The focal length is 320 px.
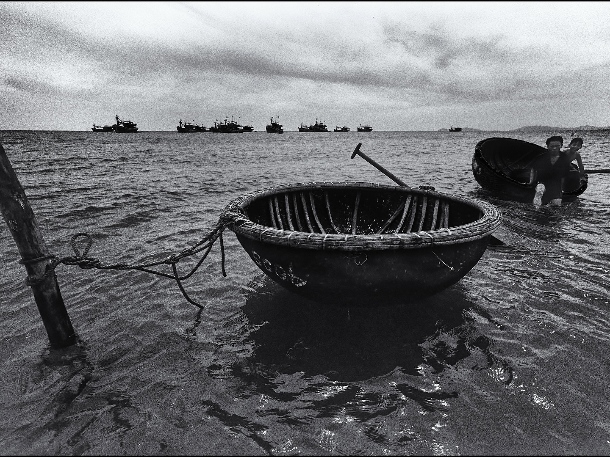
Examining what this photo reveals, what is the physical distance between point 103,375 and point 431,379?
2910 mm

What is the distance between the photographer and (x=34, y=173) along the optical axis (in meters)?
14.3

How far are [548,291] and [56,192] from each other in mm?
12459

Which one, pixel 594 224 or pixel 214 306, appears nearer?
pixel 214 306

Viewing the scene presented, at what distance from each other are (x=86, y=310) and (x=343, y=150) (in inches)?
1301

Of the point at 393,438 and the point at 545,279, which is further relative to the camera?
the point at 545,279

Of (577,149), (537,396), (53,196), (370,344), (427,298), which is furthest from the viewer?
(53,196)

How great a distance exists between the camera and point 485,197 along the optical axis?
1016 centimetres

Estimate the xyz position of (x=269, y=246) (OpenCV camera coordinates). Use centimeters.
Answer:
(-34, 18, 313)

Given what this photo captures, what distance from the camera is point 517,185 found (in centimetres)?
893

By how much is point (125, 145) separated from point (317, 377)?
46324 mm

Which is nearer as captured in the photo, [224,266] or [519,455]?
[519,455]

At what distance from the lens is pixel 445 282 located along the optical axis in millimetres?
3236

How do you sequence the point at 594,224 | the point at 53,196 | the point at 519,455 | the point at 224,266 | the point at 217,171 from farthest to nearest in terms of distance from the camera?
the point at 217,171 > the point at 53,196 > the point at 594,224 > the point at 224,266 > the point at 519,455

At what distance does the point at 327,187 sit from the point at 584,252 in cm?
446

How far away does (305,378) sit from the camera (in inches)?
113

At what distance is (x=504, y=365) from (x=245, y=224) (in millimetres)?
2806

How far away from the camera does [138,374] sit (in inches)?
117

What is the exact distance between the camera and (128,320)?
12.5 feet

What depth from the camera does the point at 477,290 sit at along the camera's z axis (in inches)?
167

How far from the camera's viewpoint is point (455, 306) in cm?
385

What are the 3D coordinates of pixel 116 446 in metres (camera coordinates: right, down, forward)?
(-1.30, 1.51, 2.30)

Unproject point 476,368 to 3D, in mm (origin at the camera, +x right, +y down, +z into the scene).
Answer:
(1572, 1282, 2877)
